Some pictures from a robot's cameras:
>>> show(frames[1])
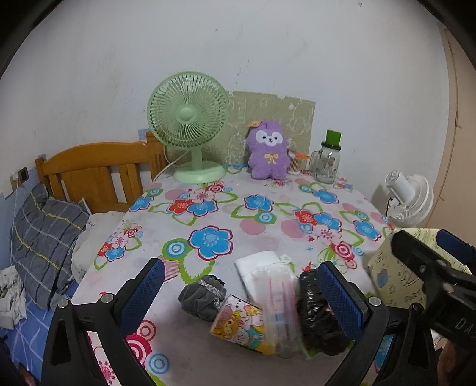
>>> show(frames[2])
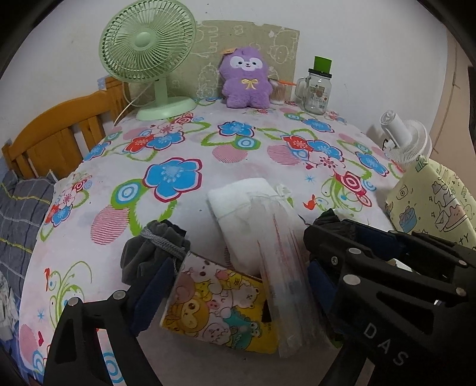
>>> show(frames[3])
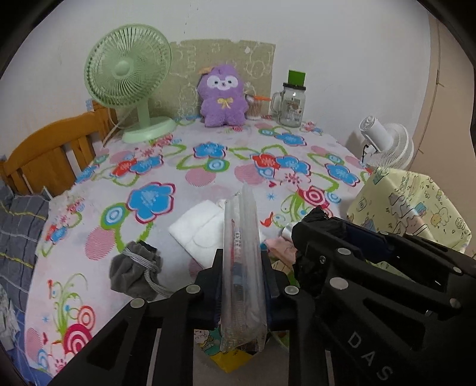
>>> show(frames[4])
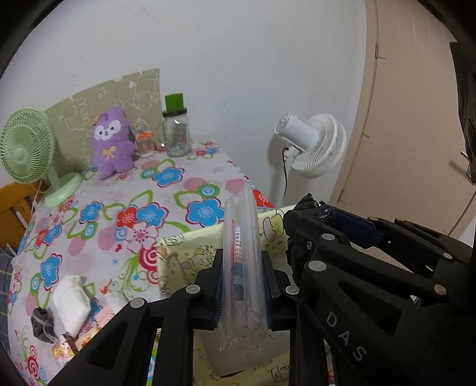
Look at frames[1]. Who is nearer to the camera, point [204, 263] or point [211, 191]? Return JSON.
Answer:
{"result": "point [204, 263]"}
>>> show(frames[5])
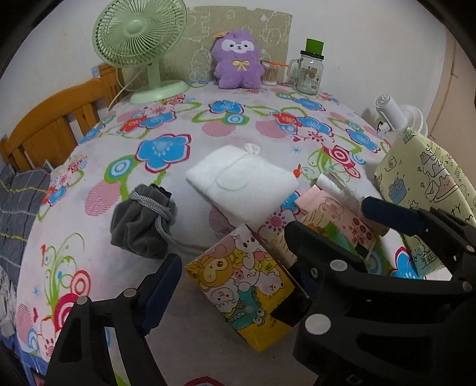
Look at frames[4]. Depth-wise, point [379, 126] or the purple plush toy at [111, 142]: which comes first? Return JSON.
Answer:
{"result": "purple plush toy at [111, 142]"}
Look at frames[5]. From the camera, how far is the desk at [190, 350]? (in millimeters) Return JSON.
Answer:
{"result_mm": 94}
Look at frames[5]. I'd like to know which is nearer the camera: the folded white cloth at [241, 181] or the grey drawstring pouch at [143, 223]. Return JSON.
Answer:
{"result": "grey drawstring pouch"}
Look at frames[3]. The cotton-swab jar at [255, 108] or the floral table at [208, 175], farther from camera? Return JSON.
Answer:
{"result": "cotton-swab jar"}
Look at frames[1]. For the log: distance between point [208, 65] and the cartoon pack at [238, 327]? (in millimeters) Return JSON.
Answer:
{"result_mm": 717}
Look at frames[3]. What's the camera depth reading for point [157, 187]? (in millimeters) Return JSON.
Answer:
{"result_mm": 278}
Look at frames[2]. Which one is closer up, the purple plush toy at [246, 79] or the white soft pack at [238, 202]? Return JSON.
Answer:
{"result": "white soft pack"}
